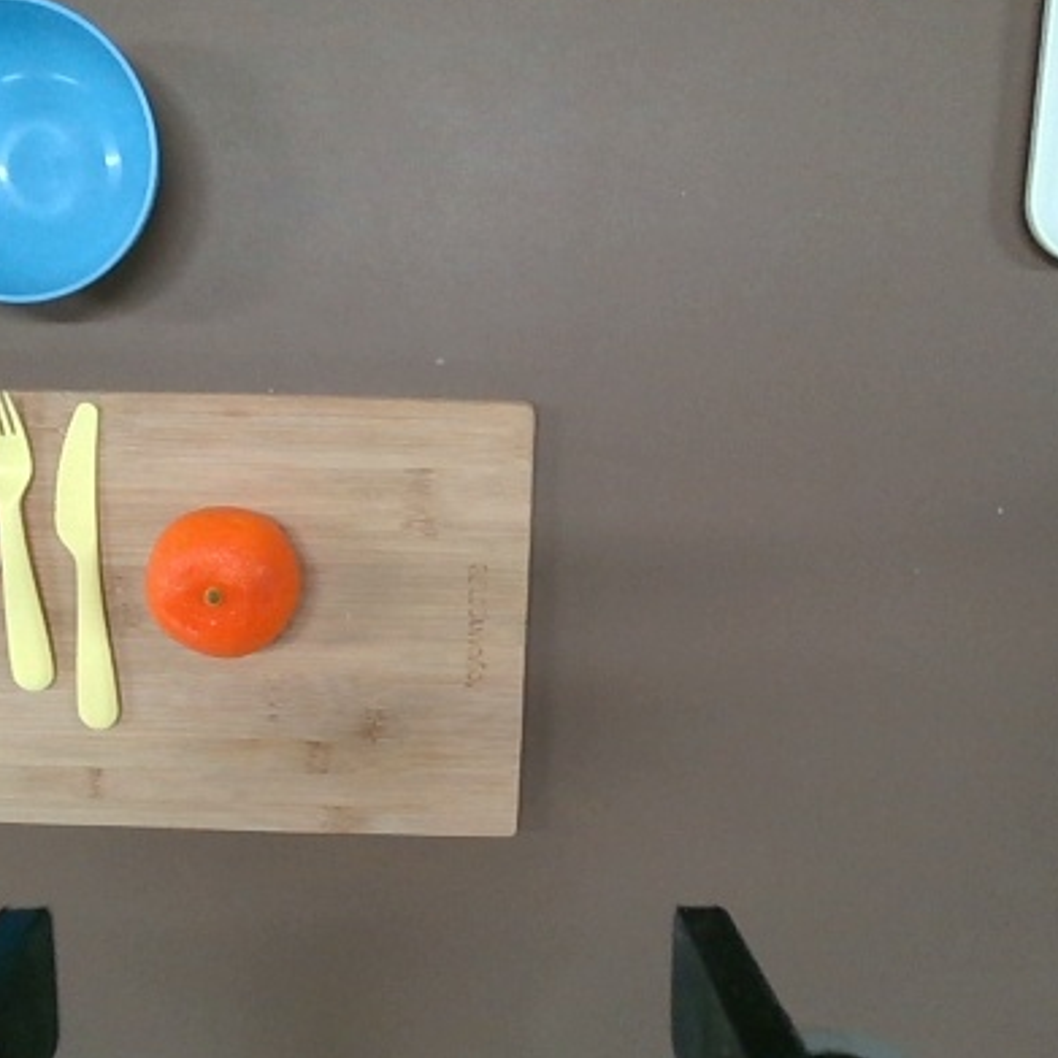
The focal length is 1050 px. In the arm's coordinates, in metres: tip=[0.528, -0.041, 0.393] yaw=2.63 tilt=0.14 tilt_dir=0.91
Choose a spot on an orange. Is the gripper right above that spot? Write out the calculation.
Orange: pixel (223, 564)
Spot straight below the gripper: (428, 486)
Gap right in the picture ≈ -0.096 m
Gap up in the picture ≈ -0.025 m
Picture right, in the arm's axes = (cos(yaw), sin(yaw)) = (cos(2.63), sin(2.63)) = (-0.872, 0.490)
Picture up, in the arm's axes = (-sin(yaw), cos(yaw)) = (-0.490, -0.872)
Move = gap right × picture right + gap up × picture up = -0.096 × (-0.872, 0.490) + (-0.025) × (-0.490, -0.872) = (0.096, -0.025) m
Goal = tip + move = (0.528, -0.041) + (0.096, -0.025) = (0.624, -0.066) m
Length of the move = √(0.096² + (-0.025)²) = 0.099 m
Lined up (within 0.02 m)? 0.099 ≥ 0.02, so no
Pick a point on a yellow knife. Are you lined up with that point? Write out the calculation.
Yellow knife: pixel (79, 493)
Spot straight below the gripper: (428, 486)
Gap right in the picture ≈ -0.180 m
Gap up in the picture ≈ 0.001 m
Picture right, in the arm's axes = (cos(yaw), sin(yaw)) = (cos(2.63), sin(2.63)) = (-0.872, 0.490)
Picture up, in the arm's axes = (-sin(yaw), cos(yaw)) = (-0.490, -0.872)
Move = gap right × picture right + gap up × picture up = -0.180 × (-0.872, 0.490) + 0.001 × (-0.490, -0.872) = (0.156, -0.089) m
Goal = tip + move = (0.528, -0.041) + (0.156, -0.089) = (0.684, -0.130) m
Length of the move = √(0.156² + (-0.089)²) = 0.180 m
Lined up (within 0.02 m)? 0.180 ≥ 0.02, so no
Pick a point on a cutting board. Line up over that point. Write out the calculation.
Cutting board: pixel (374, 723)
Spot straight below the gripper: (428, 486)
Gap right in the picture ≈ -0.032 m
Gap up in the picture ≈ -0.129 m
Picture right, in the arm's axes = (cos(yaw), sin(yaw)) = (cos(2.63), sin(2.63)) = (-0.872, 0.490)
Picture up, in the arm's axes = (-sin(yaw), cos(yaw)) = (-0.490, -0.872)
Move = gap right × picture right + gap up × picture up = -0.032 × (-0.872, 0.490) + (-0.129) × (-0.490, -0.872) = (0.091, 0.097) m
Goal = tip + move = (0.528, -0.041) + (0.091, 0.097) = (0.619, 0.056) m
Length of the move = √(0.091² + 0.097²) = 0.133 m
Lined up before the move (within 0.02 m)? 0.133 ≥ 0.02, so no
